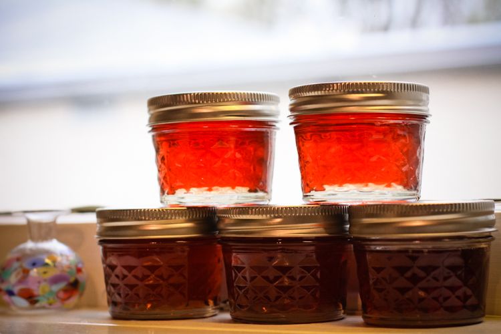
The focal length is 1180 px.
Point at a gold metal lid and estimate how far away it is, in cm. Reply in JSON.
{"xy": [421, 219], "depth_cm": 58.6}
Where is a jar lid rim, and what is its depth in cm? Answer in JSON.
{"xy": [359, 98], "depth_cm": 61.3}
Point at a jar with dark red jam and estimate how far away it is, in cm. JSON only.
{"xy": [422, 262], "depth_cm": 58.1}
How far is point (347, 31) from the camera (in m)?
0.750
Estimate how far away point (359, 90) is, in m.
0.614
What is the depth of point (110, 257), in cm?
65.8
